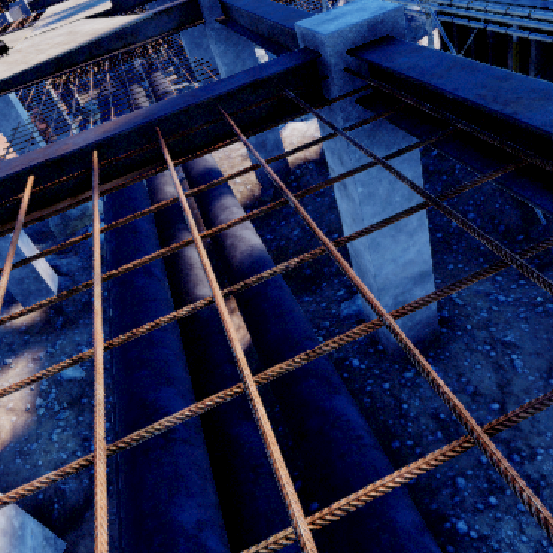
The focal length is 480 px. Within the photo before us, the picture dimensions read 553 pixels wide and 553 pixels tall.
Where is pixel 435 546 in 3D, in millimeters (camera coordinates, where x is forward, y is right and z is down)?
(3452, 1132, 1888)

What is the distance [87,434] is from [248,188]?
526 centimetres

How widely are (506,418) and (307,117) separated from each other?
1169cm

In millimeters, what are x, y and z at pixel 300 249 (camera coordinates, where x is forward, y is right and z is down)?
(8101, 422, -482)

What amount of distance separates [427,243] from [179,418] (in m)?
3.54

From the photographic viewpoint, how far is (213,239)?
7182mm

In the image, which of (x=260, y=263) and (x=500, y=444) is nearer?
(x=500, y=444)

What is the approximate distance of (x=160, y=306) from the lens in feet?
16.9

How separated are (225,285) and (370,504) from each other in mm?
5522

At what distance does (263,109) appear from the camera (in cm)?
354

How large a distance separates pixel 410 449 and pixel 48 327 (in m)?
7.57

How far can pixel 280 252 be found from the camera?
27.1 feet

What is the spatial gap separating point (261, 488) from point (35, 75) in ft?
22.4

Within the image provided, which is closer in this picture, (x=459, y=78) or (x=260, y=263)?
(x=459, y=78)

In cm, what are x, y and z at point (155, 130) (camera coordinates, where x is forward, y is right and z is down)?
(333, -84, -104)

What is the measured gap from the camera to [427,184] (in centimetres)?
728

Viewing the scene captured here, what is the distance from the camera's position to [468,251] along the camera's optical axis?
21.2ft

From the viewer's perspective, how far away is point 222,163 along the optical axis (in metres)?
10.9

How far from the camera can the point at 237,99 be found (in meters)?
3.44

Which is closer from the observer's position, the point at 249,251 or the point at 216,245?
the point at 249,251

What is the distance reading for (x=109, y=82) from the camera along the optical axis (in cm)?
1314

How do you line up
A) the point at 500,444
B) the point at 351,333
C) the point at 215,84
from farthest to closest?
the point at 500,444
the point at 215,84
the point at 351,333

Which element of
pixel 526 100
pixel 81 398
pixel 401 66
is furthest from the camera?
pixel 81 398
